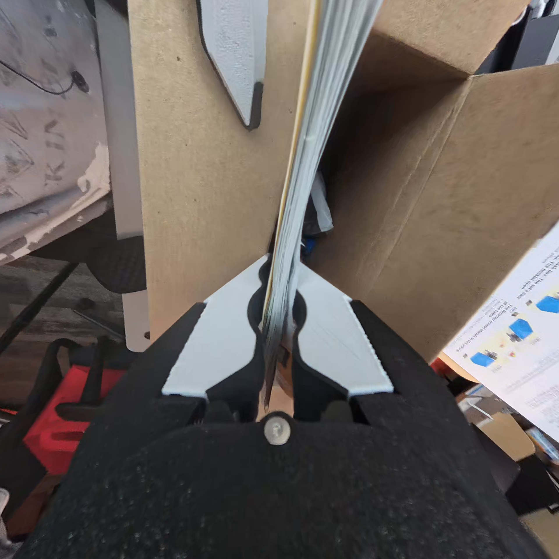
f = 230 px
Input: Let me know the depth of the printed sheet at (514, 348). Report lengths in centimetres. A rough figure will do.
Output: Approximately 38 cm.
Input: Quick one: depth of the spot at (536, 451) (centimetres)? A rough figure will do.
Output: It's 205 cm away.
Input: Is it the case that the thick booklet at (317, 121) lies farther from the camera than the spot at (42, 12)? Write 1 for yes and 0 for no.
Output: 0
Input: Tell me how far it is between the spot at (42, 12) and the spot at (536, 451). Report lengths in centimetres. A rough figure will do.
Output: Looks like 357 cm.
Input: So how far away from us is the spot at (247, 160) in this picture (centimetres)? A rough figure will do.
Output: Estimated at 11 cm.
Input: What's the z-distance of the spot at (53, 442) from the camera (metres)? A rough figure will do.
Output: Somewhere near 0.77 m.
